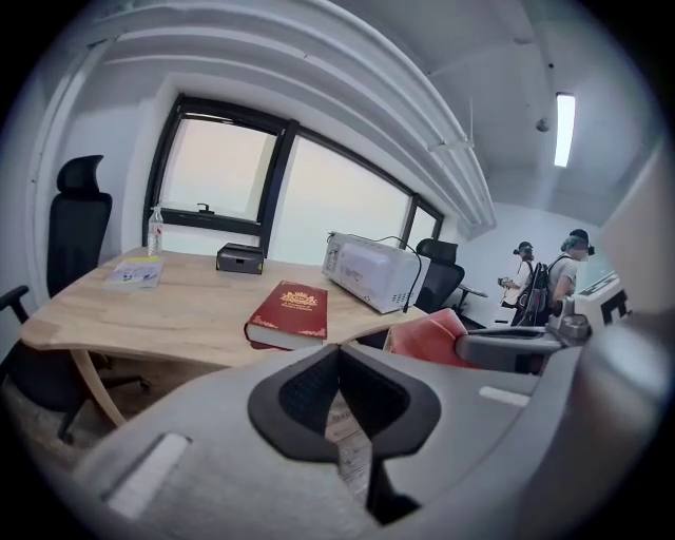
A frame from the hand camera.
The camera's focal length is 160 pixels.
farther item, point (x=446, y=232) vs the book near (x=288, y=312) ... point (x=446, y=232)
farther item, point (x=253, y=261) vs point (x=327, y=363) ... point (x=253, y=261)
farther item, point (x=372, y=203) vs point (x=407, y=247) ... point (x=407, y=247)
farther item, point (x=328, y=392) vs point (x=310, y=148) ... point (x=310, y=148)
